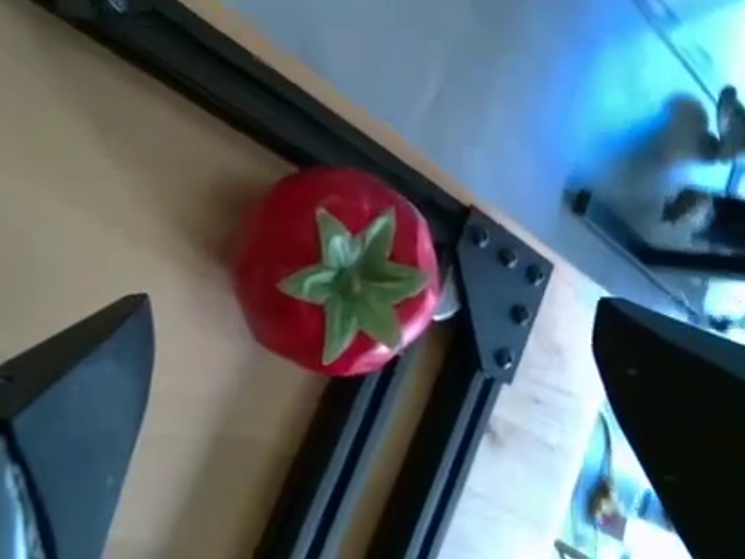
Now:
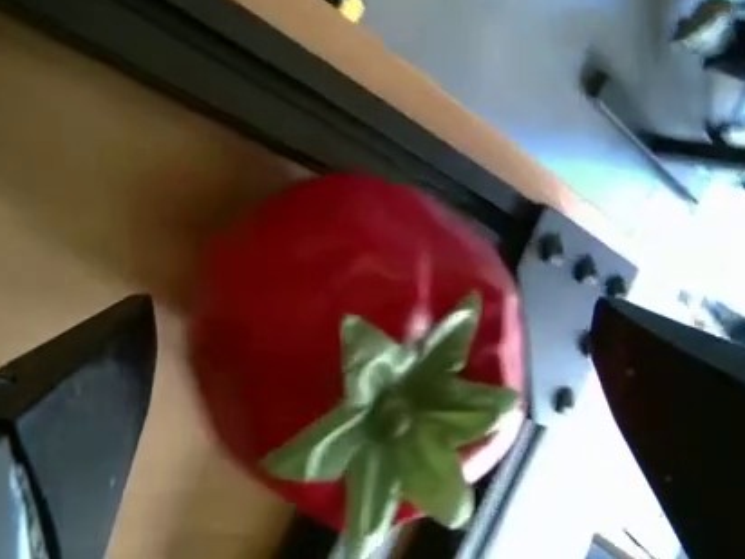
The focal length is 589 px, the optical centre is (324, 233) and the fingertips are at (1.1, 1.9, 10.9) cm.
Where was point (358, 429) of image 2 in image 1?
[330, 285]
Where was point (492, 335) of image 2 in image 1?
[409, 238]
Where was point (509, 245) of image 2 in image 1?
[450, 233]
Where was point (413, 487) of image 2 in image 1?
[365, 323]
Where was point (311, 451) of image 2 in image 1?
[304, 282]
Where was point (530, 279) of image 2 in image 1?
[466, 257]
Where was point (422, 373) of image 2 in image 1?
[366, 258]
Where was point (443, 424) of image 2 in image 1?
[382, 289]
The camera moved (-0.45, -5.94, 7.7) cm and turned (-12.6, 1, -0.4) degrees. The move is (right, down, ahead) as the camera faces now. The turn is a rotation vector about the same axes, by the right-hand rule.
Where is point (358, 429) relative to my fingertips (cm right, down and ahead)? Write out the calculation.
Same point in image 1: (330, 285)
Lens distortion: small
Corrected for the turn = (330, 285) rotated by (12.6, -1, 0.4) degrees = (320, 155)
Shift in y = 155 - 429 = -274 px
Pixels from centre = 155 - 233 = -78 px
Depth = (focal length * move down - pixels from centre * move ahead) / shift = (589 * (-5.94) - (-78) * 7.7) / (-274) = (-3498.66 - (-600.6)) / (-274) = -2898.06 / (-274) = 10.6 cm
Right of the camera = (x - centre x) * depth / focal length = (358 - 324) * 10.6 / 589 = 0.6 cm
Down from the camera = (y - centre y) * depth / focal length = (429 - 233) * 10.6 / 589 = 3.5 cm
Offset = (right, down, depth) - fingertips = (0.6, 3.5, 10.6) - (1.1, 1.9, 10.9) = (-0.5, 1.6, -0.3) cm
Between the fingers? maybe
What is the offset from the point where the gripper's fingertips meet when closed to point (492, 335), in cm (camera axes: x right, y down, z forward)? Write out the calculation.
Same point in image 1: (409, 238)
Lens distortion: small
Corrected for the turn = (409, 238) rotated by (12.6, -1, 0.4) degrees = (401, 107)
Shift in y = 107 - 335 = -228 px
Pixels from centre = 107 - 233 = -126 px
Depth = (focal length * move down - pixels from centre * move ahead) / shift = (589 * (-5.94) - (-126) * 7.7) / (-228) = (-3498.66 - (-970.2)) / (-228) = -2528.46 / (-228) = 11.1 cm
Right of the camera = (x - centre x) * depth / focal length = (492 - 324) * 11.1 / 589 = 3.2 cm
Down from the camera = (y - centre y) * depth / focal length = (335 - 233) * 11.1 / 589 = 1.9 cm
Offset = (right, down, depth) - fingertips = (3.2, 1.9, 11.1) - (1.1, 1.9, 10.9) = (2.1, 0.0, 0.2) cm
Between the fingers? maybe
